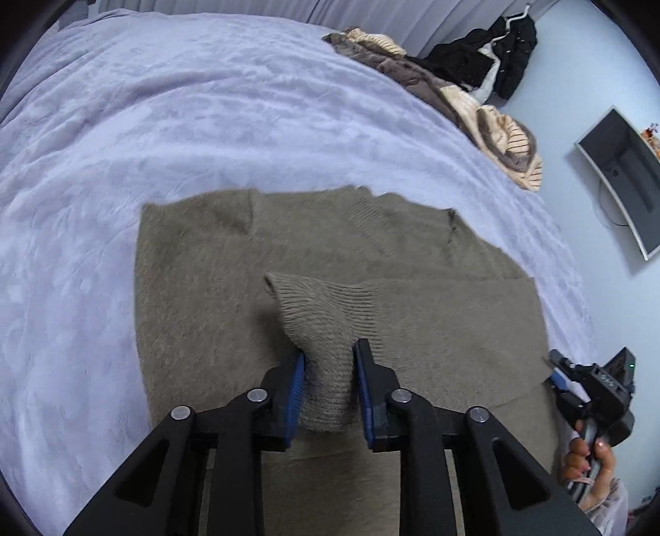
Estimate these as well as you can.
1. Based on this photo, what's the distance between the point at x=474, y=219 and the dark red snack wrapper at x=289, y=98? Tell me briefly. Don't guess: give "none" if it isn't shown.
none
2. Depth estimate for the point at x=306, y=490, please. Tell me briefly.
Seen from the camera, the point at x=306, y=490 lies at a depth of 10.6 cm.
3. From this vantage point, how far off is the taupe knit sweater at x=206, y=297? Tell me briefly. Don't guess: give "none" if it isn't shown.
Along the camera's viewing axis, the taupe knit sweater at x=206, y=297 is 13.8 cm out.
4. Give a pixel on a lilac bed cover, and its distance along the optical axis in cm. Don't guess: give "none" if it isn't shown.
x=165, y=124, 18.2 cm
